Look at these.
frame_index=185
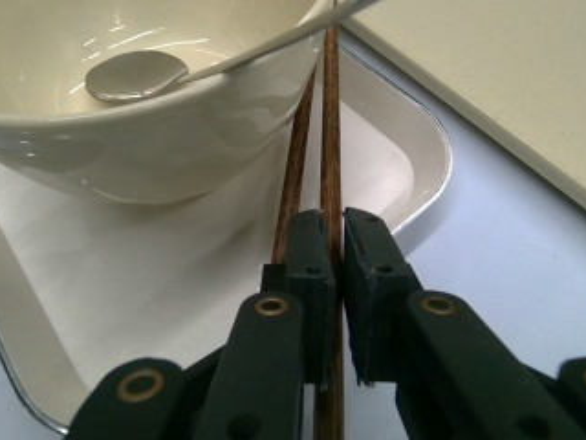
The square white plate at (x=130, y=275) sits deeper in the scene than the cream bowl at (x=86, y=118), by six centimetres.
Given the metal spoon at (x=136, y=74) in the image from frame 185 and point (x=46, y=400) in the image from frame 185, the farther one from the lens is the metal spoon at (x=136, y=74) in the image from frame 185.
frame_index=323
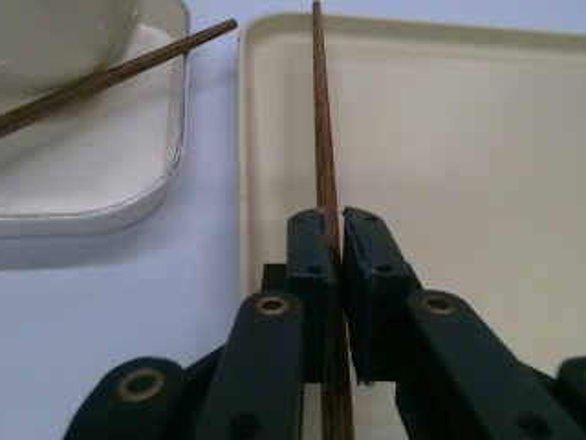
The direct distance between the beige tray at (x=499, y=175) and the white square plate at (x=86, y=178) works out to seventeen centimetres.
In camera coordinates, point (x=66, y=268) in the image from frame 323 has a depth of twelve centimetres.
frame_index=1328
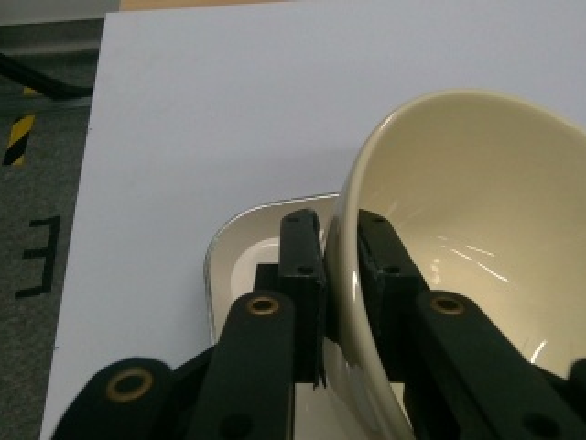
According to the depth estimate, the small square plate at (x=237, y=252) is eighteen centimetres from the camera.
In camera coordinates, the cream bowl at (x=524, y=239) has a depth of fourteen centimetres.
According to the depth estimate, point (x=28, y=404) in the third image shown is seventy-two centimetres from the camera.
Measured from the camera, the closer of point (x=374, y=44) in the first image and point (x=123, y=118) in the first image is point (x=123, y=118) in the first image.
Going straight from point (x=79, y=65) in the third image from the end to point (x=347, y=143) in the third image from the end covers eleven centimetres.
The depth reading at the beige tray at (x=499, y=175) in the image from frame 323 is seventeen centimetres.
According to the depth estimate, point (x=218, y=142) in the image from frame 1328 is twenty-two centimetres from the camera.
